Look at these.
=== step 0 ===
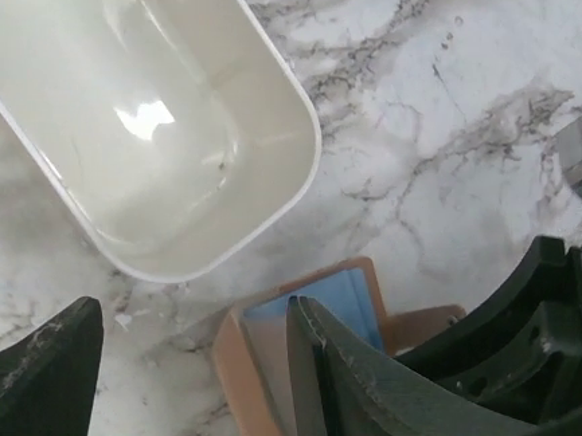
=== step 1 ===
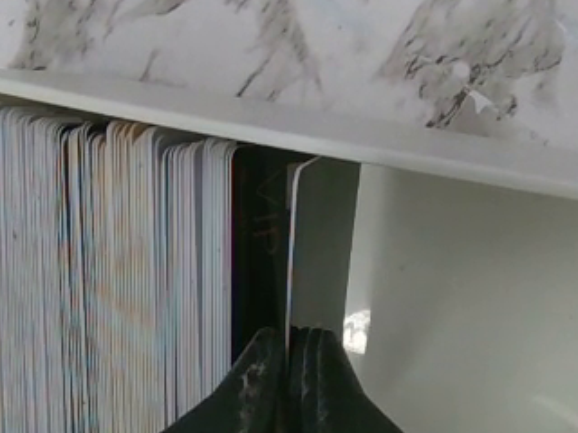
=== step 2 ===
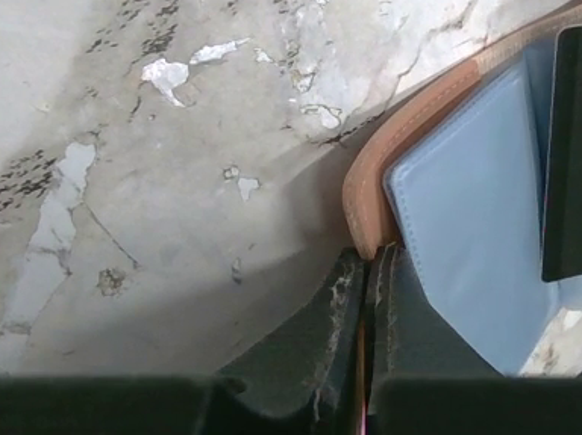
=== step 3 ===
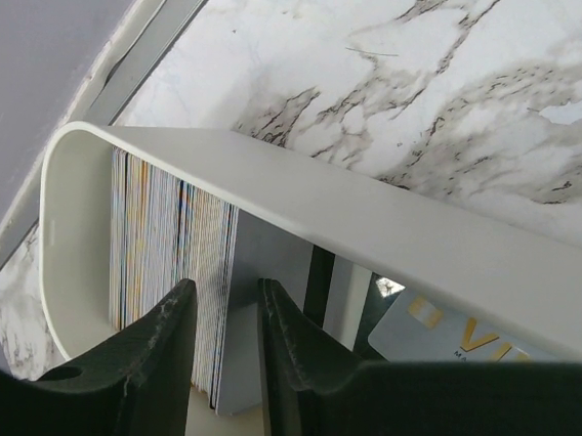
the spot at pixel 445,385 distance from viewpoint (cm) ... 3.4
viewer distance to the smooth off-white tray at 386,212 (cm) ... 13.3
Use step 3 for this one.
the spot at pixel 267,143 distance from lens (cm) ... 19.2
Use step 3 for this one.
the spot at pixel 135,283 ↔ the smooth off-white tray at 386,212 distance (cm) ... 10.7
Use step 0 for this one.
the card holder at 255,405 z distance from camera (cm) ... 31.3
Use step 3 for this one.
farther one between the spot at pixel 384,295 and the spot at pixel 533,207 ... spot at pixel 384,295
